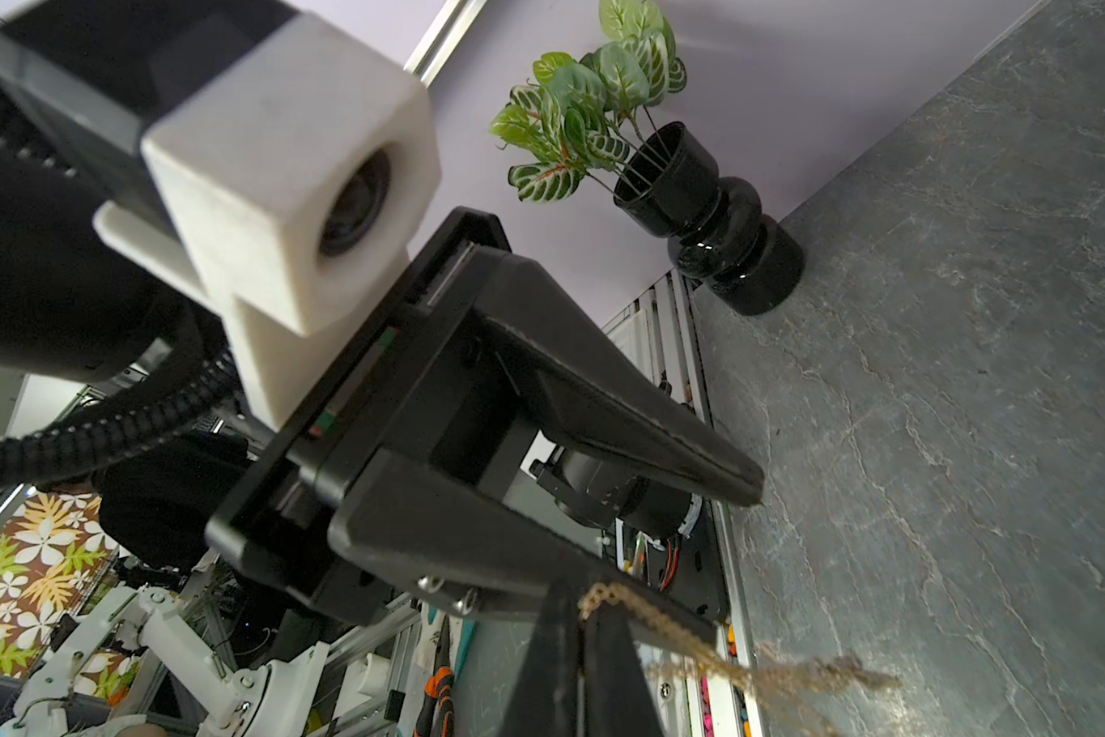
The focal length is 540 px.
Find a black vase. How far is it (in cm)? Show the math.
Pixel: (716, 227)
Edge pixels: (637, 150), (786, 298)
Apparent span = √((786 - 637)² + (298 - 150)²) = 210 px
Physical span ≈ 19.6 cm
Distance = focal length × physical span / apparent span = 540 × 19.6 / 210 = 50.4 cm
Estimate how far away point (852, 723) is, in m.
0.32
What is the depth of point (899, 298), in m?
0.43
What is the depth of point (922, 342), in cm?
40.1
